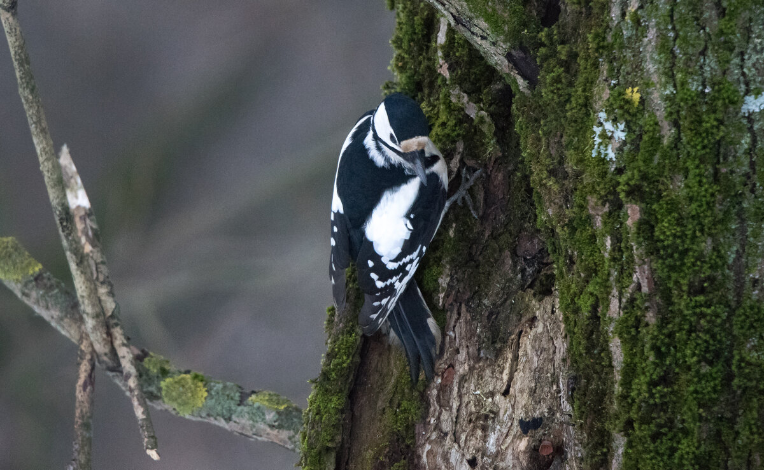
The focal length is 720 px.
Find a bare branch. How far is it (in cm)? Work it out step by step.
Position in the image: (104, 291)
Endpoints: (63, 148), (155, 459)
Size in pixels = sqrt((155 - 63)**2 + (459 - 148)**2) = 324 px
True size ~ 23.0 cm
Depth = focal length * true size / size in pixels = 720 * 23.0 / 324 = 51.1 cm
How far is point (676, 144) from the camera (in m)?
0.361
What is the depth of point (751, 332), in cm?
35.5
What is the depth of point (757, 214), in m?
0.350
